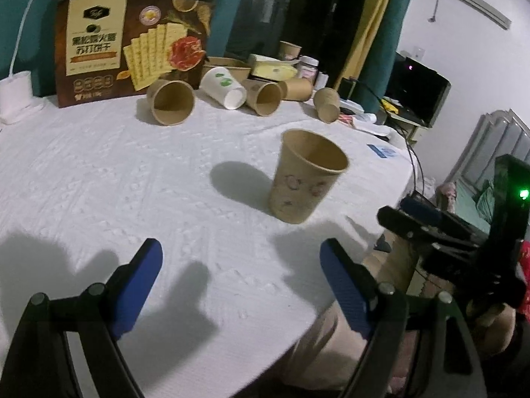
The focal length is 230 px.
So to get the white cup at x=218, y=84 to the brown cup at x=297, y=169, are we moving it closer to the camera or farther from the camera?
Closer.
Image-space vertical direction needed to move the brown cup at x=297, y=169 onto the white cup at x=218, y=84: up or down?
Up.
